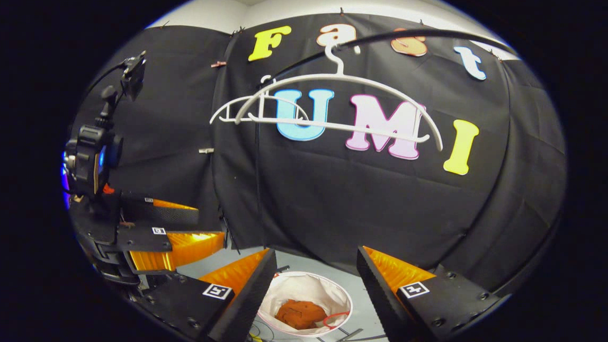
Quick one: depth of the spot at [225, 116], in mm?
982 mm
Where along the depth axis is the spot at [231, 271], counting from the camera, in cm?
9.1 cm
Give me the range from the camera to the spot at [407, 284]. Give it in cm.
6.4 cm
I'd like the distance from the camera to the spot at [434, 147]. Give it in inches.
22.9 in
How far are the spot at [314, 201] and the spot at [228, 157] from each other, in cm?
67.2 cm
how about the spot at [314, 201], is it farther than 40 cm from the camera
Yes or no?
yes
